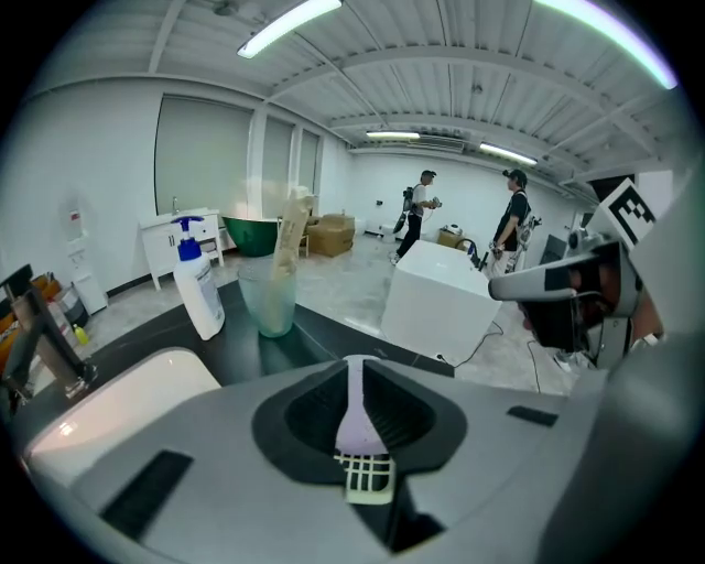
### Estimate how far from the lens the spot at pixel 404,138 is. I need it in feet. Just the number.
10.0

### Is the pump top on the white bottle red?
No, it's blue.

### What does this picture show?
A fisheye view of a large white room, with a gripper in front of a dark counter that holds a sink, a pump bottle and a greenish cup, and people further back.

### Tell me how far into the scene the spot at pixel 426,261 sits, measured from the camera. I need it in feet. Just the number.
4.2

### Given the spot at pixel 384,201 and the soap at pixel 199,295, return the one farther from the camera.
spot at pixel 384,201

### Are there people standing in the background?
Yes, two people.

